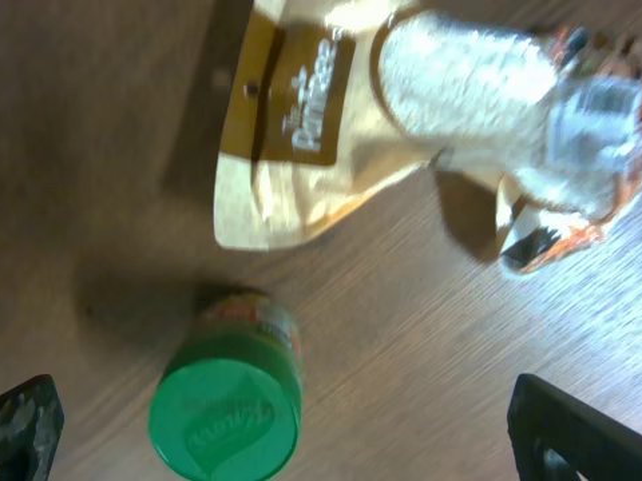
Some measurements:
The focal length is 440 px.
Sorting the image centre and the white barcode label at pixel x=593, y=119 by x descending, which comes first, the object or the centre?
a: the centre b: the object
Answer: b
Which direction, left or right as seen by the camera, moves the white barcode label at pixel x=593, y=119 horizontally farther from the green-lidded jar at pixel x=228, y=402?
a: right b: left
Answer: a
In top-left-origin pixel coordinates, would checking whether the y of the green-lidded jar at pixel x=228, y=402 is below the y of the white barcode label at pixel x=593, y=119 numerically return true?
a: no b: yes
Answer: a
